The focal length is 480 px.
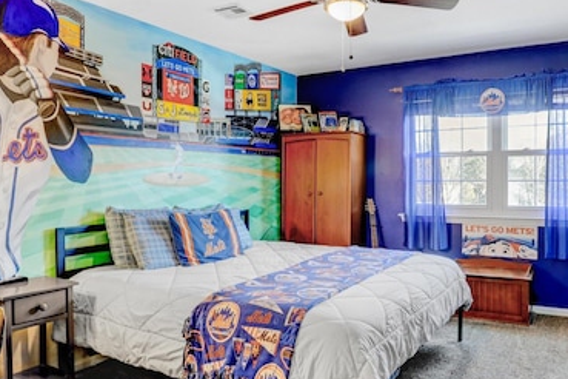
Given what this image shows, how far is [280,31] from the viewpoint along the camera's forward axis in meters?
4.21

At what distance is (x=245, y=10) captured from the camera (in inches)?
145

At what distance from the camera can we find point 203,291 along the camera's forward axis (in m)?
2.81

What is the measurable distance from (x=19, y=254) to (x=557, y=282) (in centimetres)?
455

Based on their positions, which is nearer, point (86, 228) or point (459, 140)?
point (86, 228)

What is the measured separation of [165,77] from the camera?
13.9 ft

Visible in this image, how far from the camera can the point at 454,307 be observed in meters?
3.35

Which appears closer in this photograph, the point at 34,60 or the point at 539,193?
the point at 34,60

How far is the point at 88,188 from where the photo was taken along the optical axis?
3.65 meters

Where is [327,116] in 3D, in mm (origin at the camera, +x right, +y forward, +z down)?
(501, 5370, -828)

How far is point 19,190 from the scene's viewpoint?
3227 mm

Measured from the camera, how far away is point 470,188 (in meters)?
4.92

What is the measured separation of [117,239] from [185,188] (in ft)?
3.12

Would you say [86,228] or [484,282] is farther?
[484,282]

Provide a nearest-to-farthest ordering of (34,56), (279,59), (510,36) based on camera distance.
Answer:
(34,56) → (510,36) → (279,59)

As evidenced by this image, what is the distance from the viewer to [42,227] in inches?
132

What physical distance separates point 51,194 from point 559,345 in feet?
13.0

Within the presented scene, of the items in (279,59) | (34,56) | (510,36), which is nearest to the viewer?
(34,56)

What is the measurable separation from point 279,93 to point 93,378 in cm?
355

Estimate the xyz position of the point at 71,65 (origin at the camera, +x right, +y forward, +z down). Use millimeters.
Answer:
(-1493, 3526, -882)

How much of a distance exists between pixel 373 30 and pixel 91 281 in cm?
298

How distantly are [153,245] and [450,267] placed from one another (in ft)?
7.28

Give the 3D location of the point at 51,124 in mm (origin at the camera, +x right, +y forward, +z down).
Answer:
(-1579, 3421, -450)
